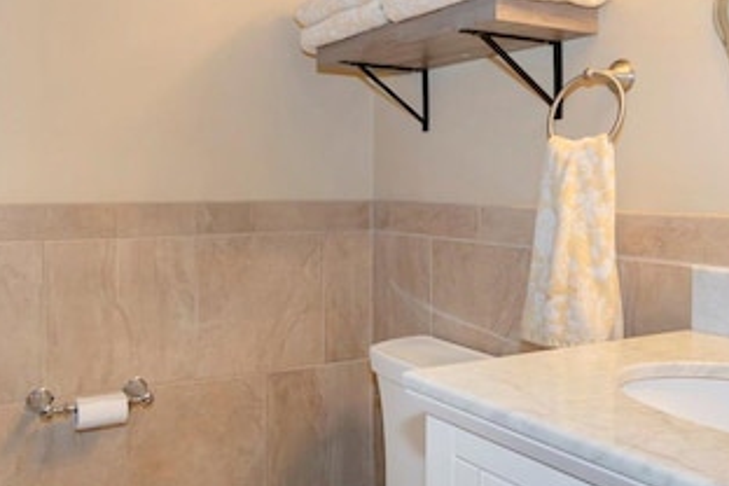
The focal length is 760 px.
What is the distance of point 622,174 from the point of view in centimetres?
141

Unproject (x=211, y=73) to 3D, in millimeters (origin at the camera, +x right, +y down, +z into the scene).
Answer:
(-385, -426, 1845)

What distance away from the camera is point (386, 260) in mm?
2065

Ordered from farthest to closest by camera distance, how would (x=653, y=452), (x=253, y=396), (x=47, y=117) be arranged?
1. (x=253, y=396)
2. (x=47, y=117)
3. (x=653, y=452)

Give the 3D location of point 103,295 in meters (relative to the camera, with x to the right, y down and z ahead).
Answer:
(-0.60, 0.12, 1.72)

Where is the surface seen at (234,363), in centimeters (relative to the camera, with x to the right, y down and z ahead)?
(-33, 30, 191)

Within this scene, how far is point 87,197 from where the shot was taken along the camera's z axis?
66.9 inches

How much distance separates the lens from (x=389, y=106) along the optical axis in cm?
204

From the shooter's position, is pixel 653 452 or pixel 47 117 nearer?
pixel 653 452

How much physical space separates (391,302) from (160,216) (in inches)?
25.8

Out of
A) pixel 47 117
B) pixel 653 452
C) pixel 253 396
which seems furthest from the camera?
pixel 253 396

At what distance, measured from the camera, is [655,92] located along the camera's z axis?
134 centimetres

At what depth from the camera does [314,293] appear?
2020 millimetres

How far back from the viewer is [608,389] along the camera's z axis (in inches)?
36.8

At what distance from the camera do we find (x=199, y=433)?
6.12 ft

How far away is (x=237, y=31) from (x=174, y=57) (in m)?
0.19

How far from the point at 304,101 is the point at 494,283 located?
2.33 feet

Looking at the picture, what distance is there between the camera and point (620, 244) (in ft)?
4.63

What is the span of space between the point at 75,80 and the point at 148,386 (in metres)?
0.73

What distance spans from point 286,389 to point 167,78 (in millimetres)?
847

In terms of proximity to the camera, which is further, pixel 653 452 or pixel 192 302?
pixel 192 302

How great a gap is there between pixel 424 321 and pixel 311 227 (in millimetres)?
383
